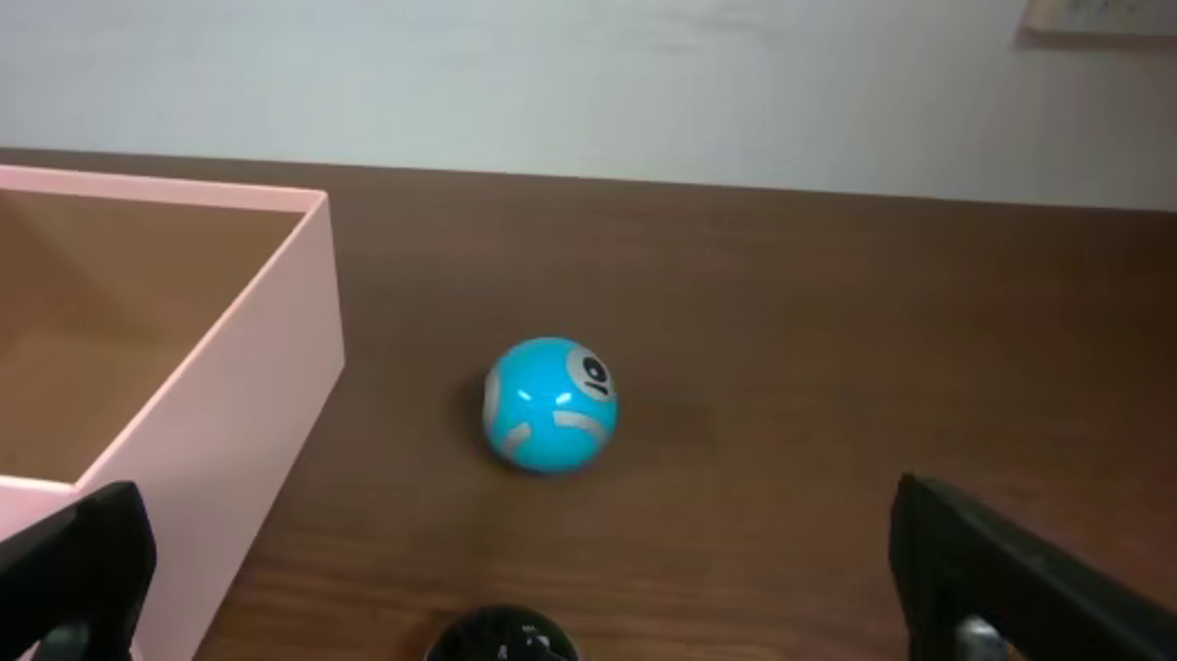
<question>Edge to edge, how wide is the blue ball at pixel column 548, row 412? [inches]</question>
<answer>approximately 2.2 inches</answer>
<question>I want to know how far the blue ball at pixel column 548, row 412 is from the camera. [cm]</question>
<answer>approximately 29.7 centimetres</answer>
